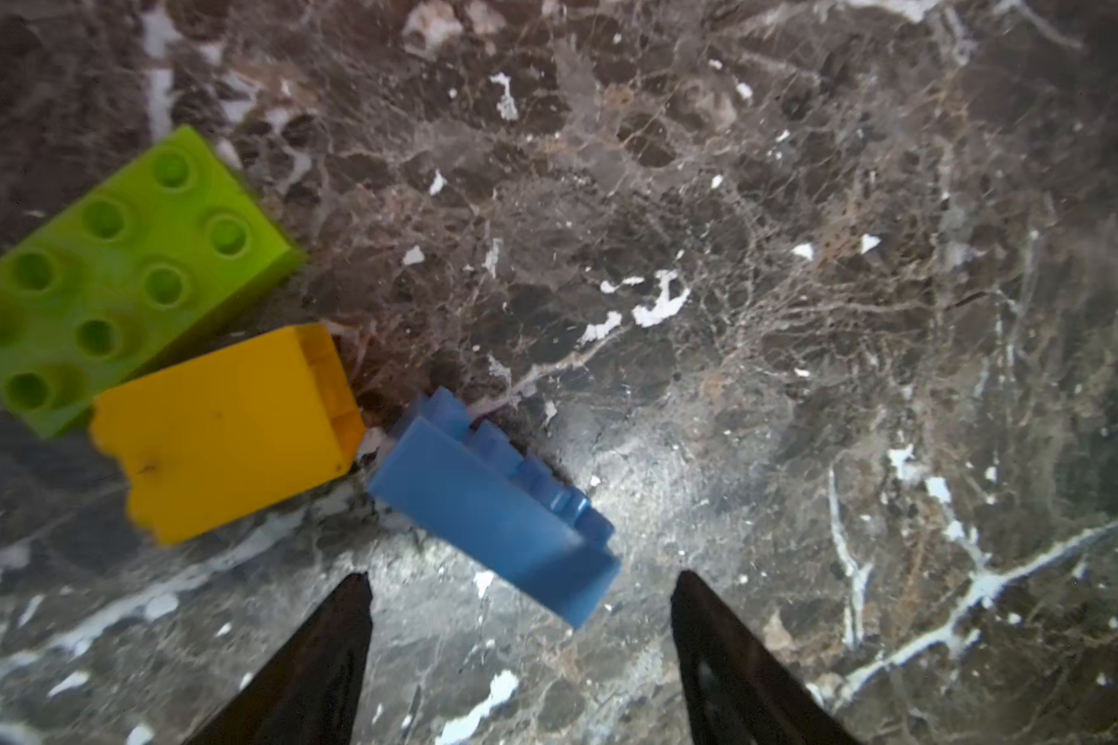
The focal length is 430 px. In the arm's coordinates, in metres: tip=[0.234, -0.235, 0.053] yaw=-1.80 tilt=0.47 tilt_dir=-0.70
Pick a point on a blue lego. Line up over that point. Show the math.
Blue lego: pixel (488, 497)
Spot straight below the gripper: (504, 575)
Gap right in the picture ≈ -0.003 m
Gap up in the picture ≈ 0.019 m
Picture right, in the arm's axes = (cos(yaw), sin(yaw)) = (cos(-1.80), sin(-1.80)) = (-0.227, -0.974)
Picture up, in the arm's axes = (-sin(yaw), cos(yaw)) = (0.974, -0.227)
Move = gap right * picture right + gap up * picture up = -0.003 * (-0.227, -0.974) + 0.019 * (0.974, -0.227) = (0.019, -0.001) m
Target = tip + move = (0.234, -0.235) + (0.019, -0.001) = (0.253, -0.236) m
Distance to move = sqrt(0.019^2 + (-0.001)^2) = 0.019 m
Lined up before moving (within 0.02 m)? 0.019 < 0.02, so yes
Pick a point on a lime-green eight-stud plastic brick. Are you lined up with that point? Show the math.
Lime-green eight-stud plastic brick: pixel (162, 251)
Spot straight below the gripper: (504, 575)
Gap right in the picture ≈ -0.072 m
Gap up in the picture ≈ 0.071 m
Picture right, in the arm's axes = (cos(yaw), sin(yaw)) = (cos(-1.80), sin(-1.80)) = (-0.227, -0.974)
Picture up, in the arm's axes = (-sin(yaw), cos(yaw)) = (0.974, -0.227)
Move = gap right * picture right + gap up * picture up = -0.072 * (-0.227, -0.974) + 0.071 * (0.974, -0.227) = (0.085, 0.054) m
Target = tip + move = (0.234, -0.235) + (0.085, 0.054) = (0.319, -0.181) m
Distance to move = sqrt(0.085^2 + 0.054^2) = 0.101 m
Lined up (within 0.02 m)? 0.101 >= 0.02, so no
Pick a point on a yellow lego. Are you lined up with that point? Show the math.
Yellow lego: pixel (234, 429)
Spot straight below the gripper: (504, 575)
Gap right in the picture ≈ -0.056 m
Gap up in the picture ≈ 0.036 m
Picture right, in the arm's axes = (cos(yaw), sin(yaw)) = (cos(-1.80), sin(-1.80)) = (-0.227, -0.974)
Picture up, in the arm's axes = (-sin(yaw), cos(yaw)) = (0.974, -0.227)
Move = gap right * picture right + gap up * picture up = -0.056 * (-0.227, -0.974) + 0.036 * (0.974, -0.227) = (0.048, 0.046) m
Target = tip + move = (0.234, -0.235) + (0.048, 0.046) = (0.282, -0.189) m
Distance to move = sqrt(0.048^2 + 0.046^2) = 0.066 m
Lined up (within 0.02 m)? 0.066 >= 0.02, so no
